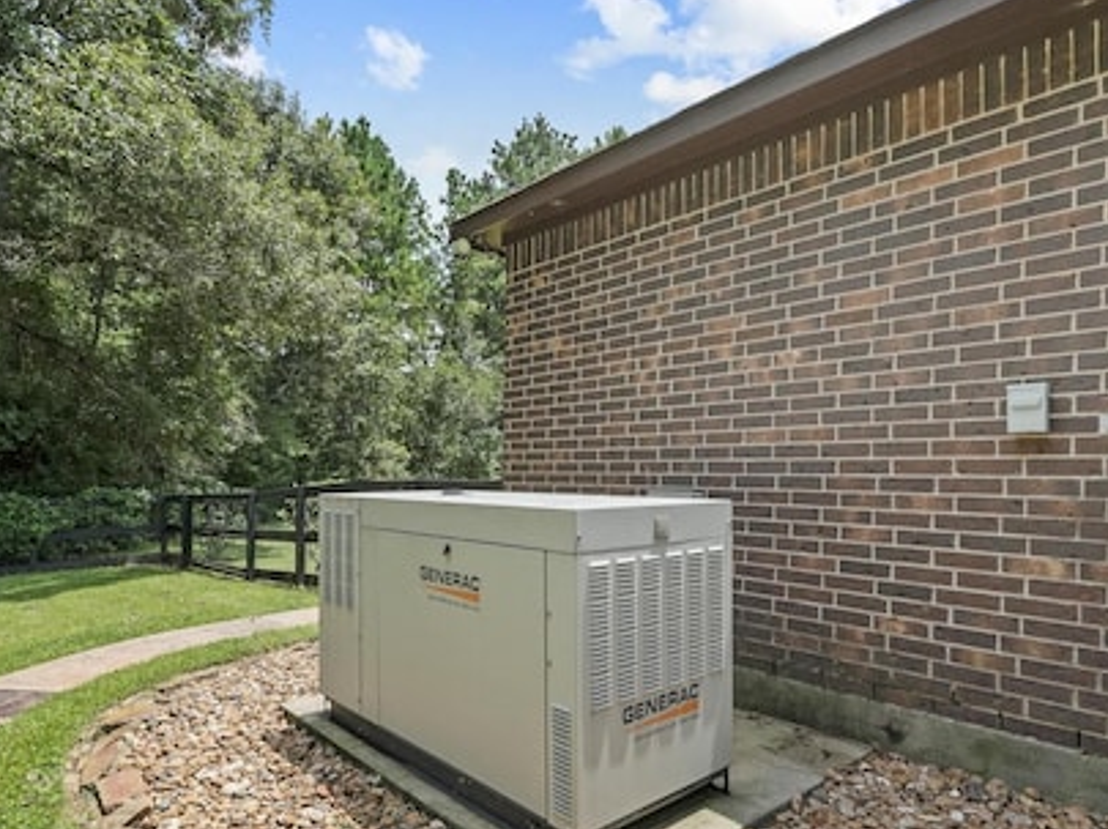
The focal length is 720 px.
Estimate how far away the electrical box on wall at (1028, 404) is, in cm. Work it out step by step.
Edge pixels: (1027, 381), (1027, 435)
True size ~ 20.3 cm
Size in pixels = 435 - 381 = 54 px
Distance = focal length * true size / size in pixels = 720 * 20.3 / 54 = 270.7 cm
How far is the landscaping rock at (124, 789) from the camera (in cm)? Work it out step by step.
Edge pixels: (97, 800), (141, 773)
True size ~ 20.1 cm
Size in pixels = sqrt((141 - 97)**2 + (800 - 773)**2) = 52 px
Distance = focal length * true size / size in pixels = 720 * 20.1 / 52 = 278.3 cm
